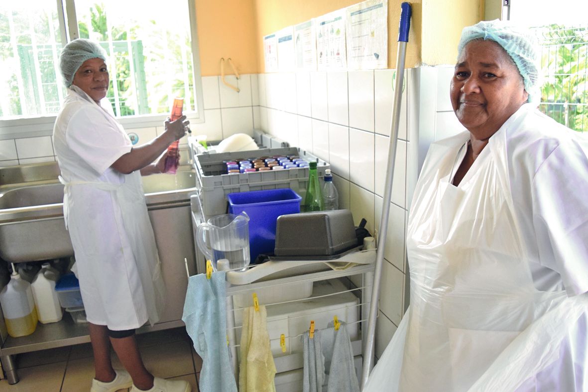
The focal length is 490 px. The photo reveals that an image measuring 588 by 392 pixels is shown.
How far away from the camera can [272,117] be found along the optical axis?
2566mm

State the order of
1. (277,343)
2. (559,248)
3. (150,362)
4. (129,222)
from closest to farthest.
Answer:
(559,248) < (277,343) < (129,222) < (150,362)

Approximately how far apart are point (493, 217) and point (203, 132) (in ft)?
6.81

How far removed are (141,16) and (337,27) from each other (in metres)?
1.41

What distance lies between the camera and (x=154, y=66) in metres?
2.66

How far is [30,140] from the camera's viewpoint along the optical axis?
2463 mm

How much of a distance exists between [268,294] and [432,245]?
24.8 inches

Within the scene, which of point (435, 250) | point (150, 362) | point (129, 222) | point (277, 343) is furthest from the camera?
point (150, 362)

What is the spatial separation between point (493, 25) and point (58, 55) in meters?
2.21

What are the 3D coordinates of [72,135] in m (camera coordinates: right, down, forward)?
(-0.74, -0.20, 1.66)

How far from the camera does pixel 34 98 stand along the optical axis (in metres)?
2.50

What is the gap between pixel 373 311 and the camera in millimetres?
1354

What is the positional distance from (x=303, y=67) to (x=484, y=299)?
1300mm

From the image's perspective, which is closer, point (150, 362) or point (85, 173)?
point (85, 173)

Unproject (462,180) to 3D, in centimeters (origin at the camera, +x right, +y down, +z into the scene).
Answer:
(35, -3, 103)

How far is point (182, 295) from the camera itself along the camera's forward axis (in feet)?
7.13

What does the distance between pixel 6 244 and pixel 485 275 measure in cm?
184

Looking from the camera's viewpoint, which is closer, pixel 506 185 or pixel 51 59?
pixel 506 185

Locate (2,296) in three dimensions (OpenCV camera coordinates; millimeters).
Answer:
(-1208, 414, 2035)

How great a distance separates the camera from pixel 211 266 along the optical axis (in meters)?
1.42

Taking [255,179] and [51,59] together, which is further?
[51,59]

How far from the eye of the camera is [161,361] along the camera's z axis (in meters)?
2.17

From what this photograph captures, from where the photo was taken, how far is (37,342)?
6.73 feet
